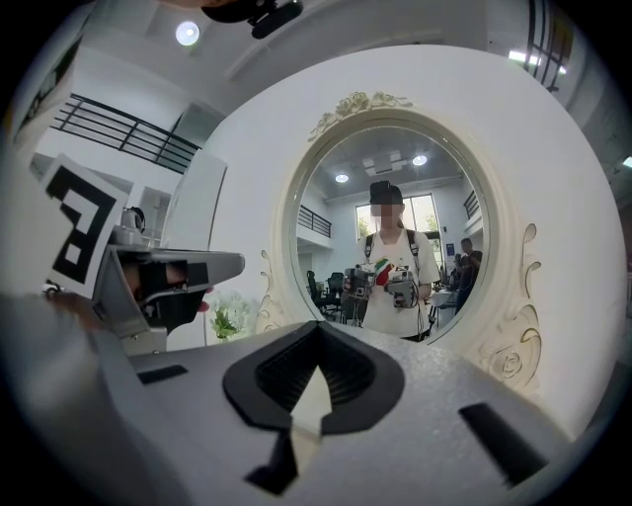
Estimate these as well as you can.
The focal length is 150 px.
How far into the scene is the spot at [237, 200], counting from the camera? 668 millimetres.
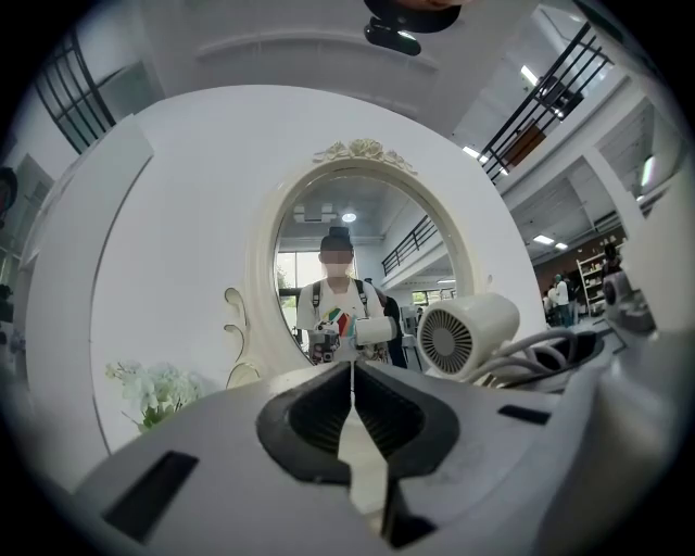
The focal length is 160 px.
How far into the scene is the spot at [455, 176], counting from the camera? 524 millimetres.
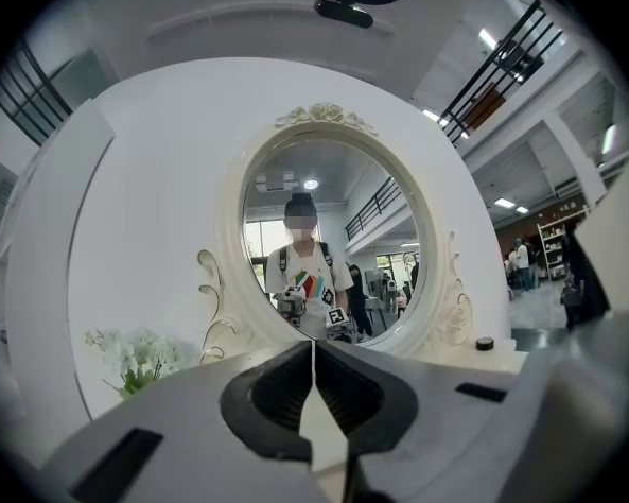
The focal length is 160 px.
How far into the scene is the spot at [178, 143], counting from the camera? 338 millimetres.
